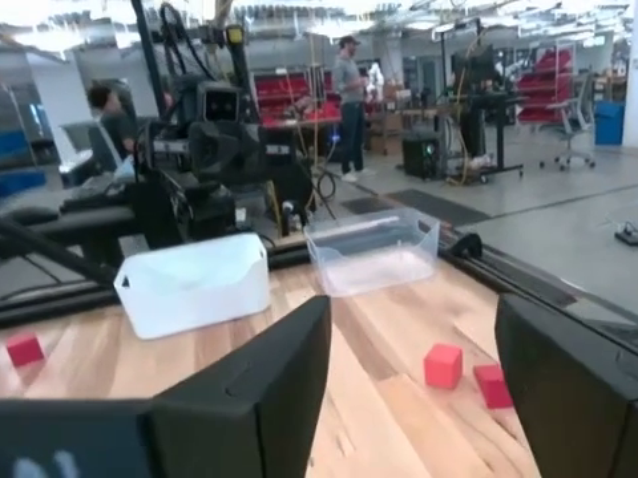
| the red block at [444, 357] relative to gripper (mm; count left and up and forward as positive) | (-59, -201, 264) |
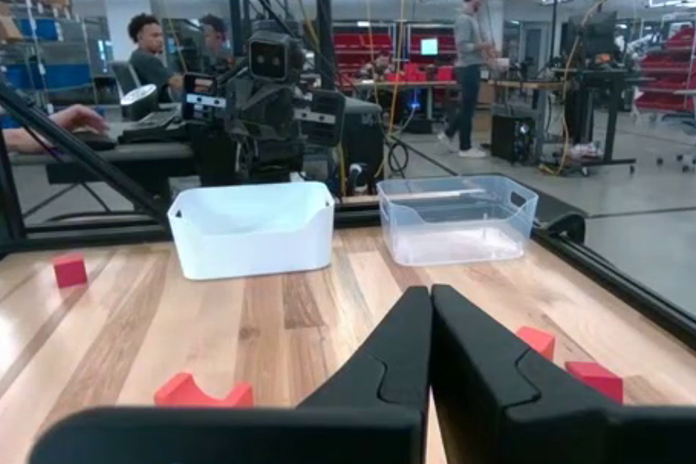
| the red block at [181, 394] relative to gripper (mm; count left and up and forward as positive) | (152, -177, 186) |
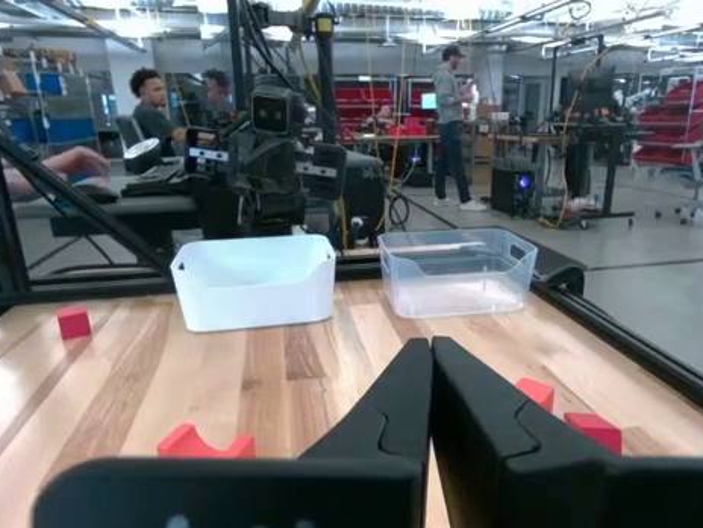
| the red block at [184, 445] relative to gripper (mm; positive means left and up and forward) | (152, -177, 186) |
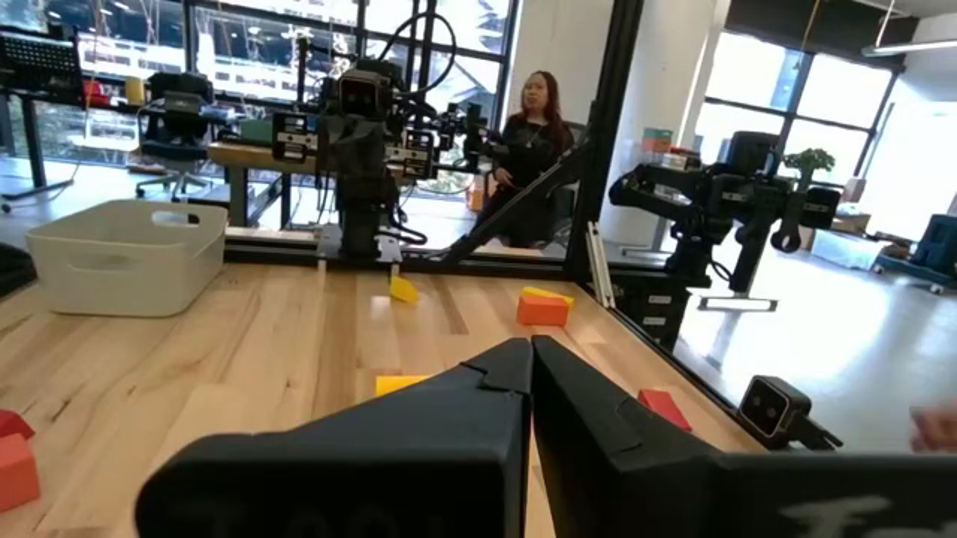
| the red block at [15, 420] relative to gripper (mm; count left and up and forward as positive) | (317, -143, 165) |
